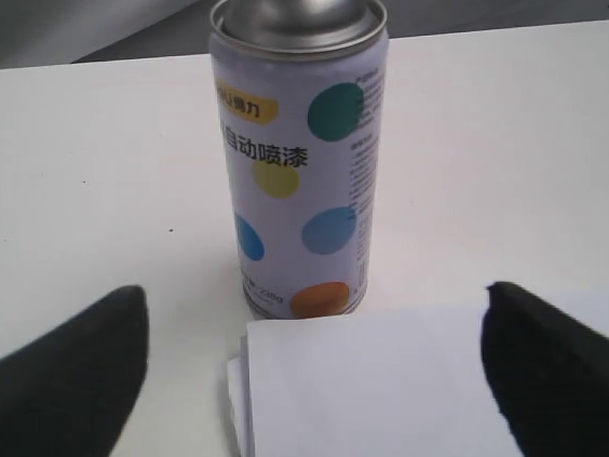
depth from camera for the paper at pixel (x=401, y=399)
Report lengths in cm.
20.5 centimetres.
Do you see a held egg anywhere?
No.
